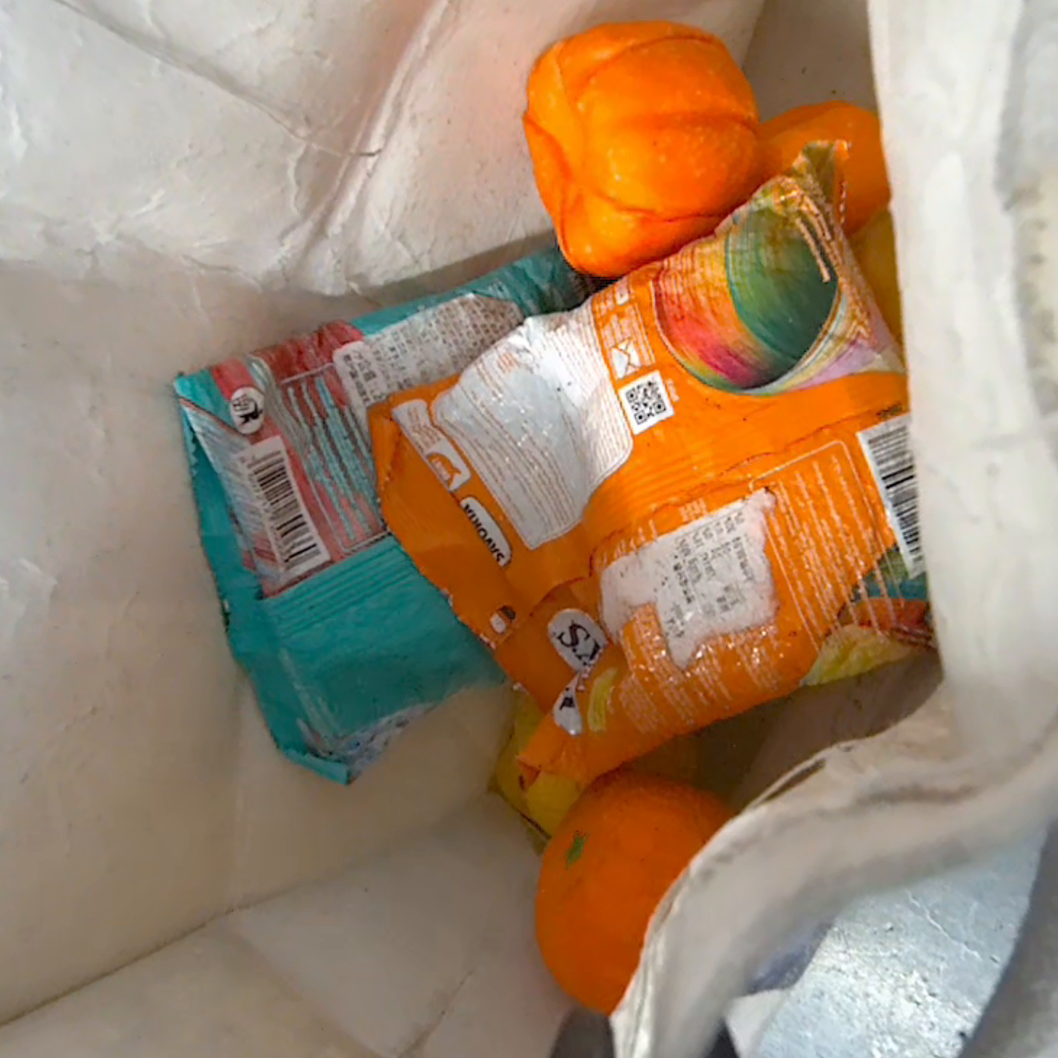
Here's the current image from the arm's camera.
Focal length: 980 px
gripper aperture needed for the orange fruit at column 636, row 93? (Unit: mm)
60
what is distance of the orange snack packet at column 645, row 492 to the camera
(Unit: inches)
9.9
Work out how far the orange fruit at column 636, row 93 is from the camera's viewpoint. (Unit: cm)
24.4
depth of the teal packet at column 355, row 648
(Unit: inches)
10.5
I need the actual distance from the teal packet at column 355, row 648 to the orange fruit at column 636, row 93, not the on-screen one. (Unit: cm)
15.6
